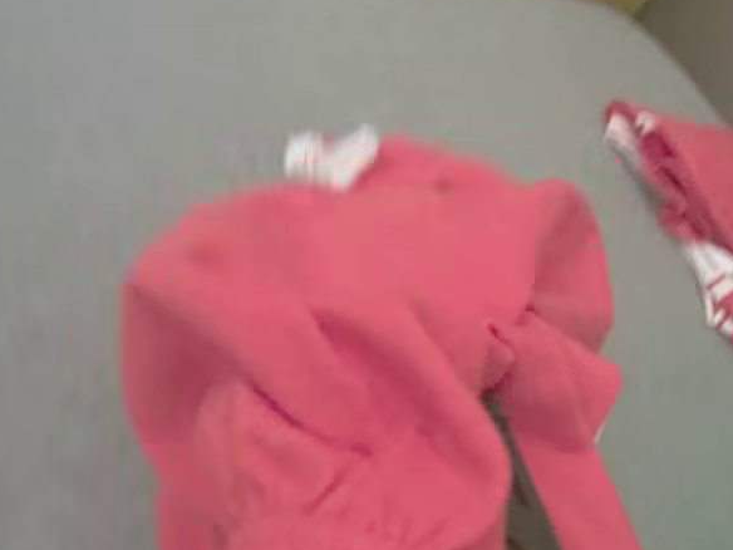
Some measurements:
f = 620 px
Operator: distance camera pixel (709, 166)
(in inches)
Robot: 15.9 inches from the camera.
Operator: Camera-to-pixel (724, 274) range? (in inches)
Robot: Around 15.9 inches.
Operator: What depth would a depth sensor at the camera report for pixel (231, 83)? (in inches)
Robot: It's about 13.7 inches away.
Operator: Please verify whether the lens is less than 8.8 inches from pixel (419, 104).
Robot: no
